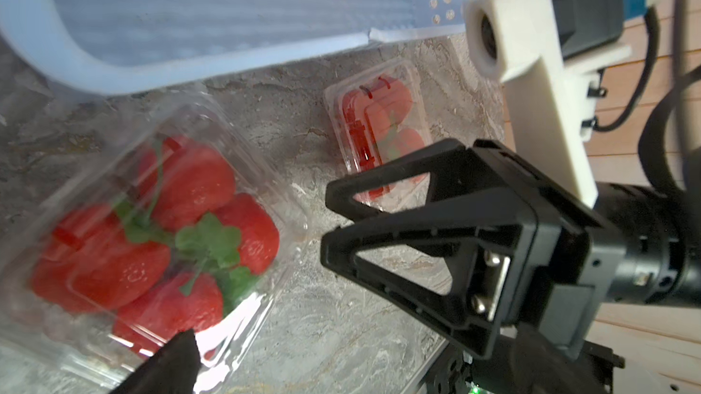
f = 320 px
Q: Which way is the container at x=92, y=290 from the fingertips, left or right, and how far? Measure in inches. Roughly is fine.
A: left 4 in
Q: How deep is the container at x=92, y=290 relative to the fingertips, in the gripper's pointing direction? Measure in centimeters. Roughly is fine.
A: approximately 2 cm
